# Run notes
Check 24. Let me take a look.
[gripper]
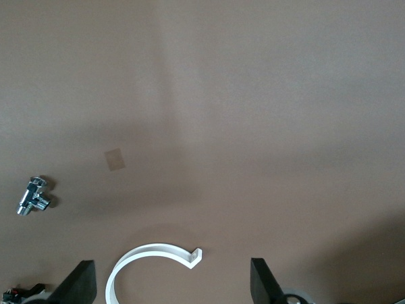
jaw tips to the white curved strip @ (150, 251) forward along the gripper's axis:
0.231 meters.
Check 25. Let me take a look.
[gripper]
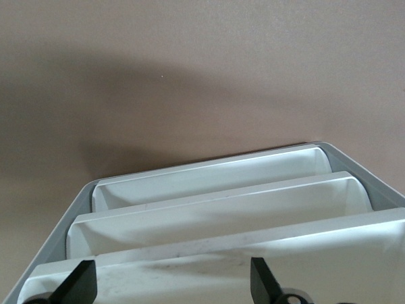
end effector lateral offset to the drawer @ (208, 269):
0.022 meters to the right.
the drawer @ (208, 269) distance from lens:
0.169 meters.
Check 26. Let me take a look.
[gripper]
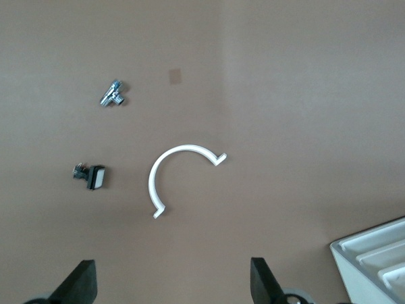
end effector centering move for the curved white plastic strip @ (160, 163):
0.056 meters to the left, 0.031 meters up.
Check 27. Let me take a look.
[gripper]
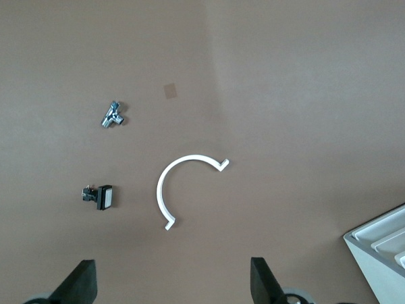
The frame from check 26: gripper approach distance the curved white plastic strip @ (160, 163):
0.400 meters.
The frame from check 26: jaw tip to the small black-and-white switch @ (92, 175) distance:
0.422 meters.
